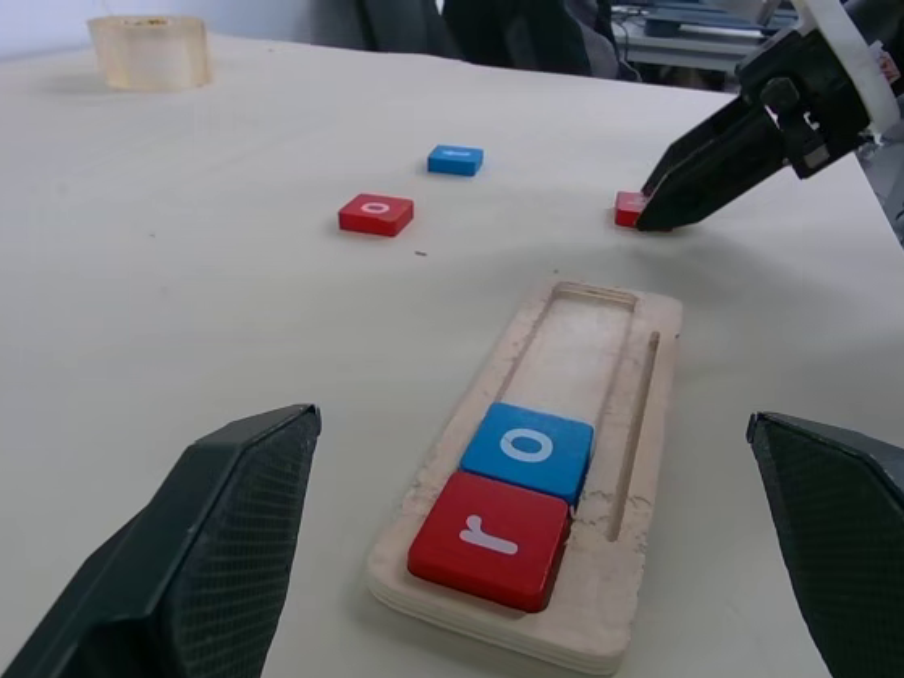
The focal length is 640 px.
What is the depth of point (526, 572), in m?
0.130
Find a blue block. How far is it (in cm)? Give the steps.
Location: (540, 452)
Edge pixels: (477, 432), (586, 466)
Span in the image = √((586 - 477)² + (466 - 432)²) = 114 px
Actual span ≈ 2.9 cm
Distance from the camera = focal length · actual span / span in the image = 640 · 2.9 / 114 = 16.3 cm
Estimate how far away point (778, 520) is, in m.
0.097
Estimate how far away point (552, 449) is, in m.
0.162
